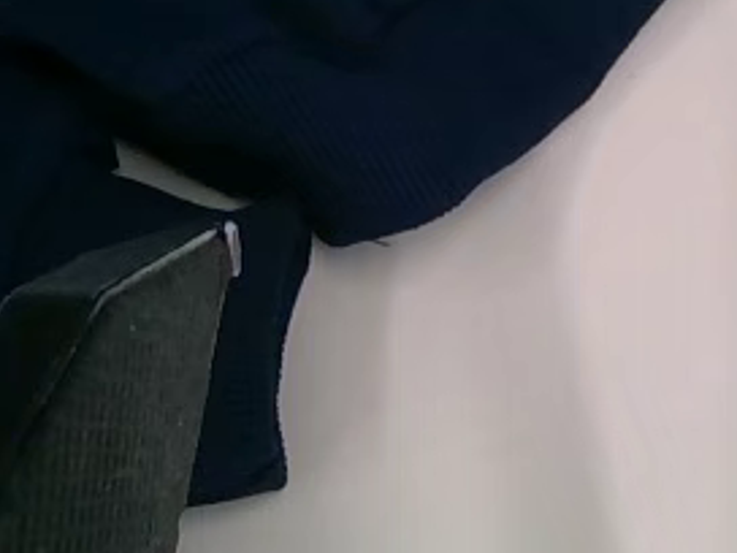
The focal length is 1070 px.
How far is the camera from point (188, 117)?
19.6cm

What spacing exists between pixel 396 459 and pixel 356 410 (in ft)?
0.040

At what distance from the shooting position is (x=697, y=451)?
0.206m

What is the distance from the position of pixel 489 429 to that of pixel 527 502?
1.5 cm

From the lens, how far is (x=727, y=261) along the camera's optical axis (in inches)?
8.61

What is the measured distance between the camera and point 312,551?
0.203 metres

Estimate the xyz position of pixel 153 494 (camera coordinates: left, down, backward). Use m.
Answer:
(0.016, 0.016, -0.087)

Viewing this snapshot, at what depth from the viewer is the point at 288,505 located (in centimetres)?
20.6

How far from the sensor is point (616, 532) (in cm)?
20.2

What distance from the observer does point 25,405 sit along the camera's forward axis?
0.069m

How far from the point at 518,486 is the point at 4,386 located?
5.84 inches

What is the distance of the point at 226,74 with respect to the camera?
7.80 inches

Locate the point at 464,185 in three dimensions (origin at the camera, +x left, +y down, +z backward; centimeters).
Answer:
(-1.8, -1.7, -20.1)

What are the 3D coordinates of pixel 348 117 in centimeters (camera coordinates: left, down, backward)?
(0.3, -3.0, -20.1)

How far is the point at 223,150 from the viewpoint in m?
0.196

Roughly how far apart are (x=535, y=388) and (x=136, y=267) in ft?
0.454

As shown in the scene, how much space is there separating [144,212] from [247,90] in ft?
0.093
